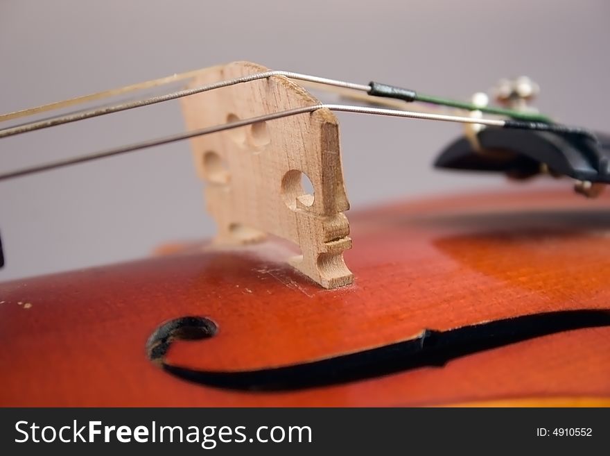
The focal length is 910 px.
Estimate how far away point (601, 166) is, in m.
0.153
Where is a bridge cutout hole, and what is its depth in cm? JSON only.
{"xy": [297, 190], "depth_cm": 13.8}
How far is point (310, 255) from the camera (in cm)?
13.1
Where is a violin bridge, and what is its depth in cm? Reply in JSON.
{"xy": [273, 170], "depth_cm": 13.8}
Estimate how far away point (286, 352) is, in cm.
11.3
